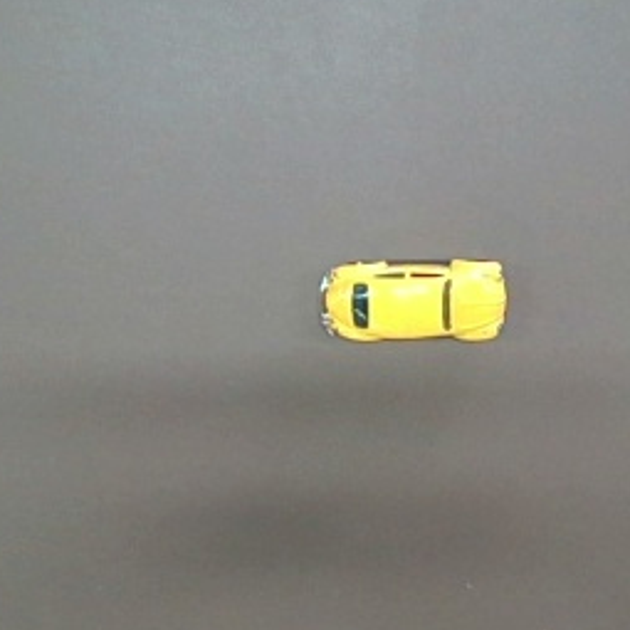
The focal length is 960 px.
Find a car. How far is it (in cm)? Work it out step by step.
Pixel: (413, 300)
Edge pixels: (322, 301), (507, 301)
Span in the image = 507 - 322 = 185 px
Real span ≈ 10.8 cm
Distance = focal length · real span / span in the image = 960 · 10.8 / 185 = 56.0 cm
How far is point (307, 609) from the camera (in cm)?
61.7
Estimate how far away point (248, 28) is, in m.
0.546
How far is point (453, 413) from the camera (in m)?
0.595
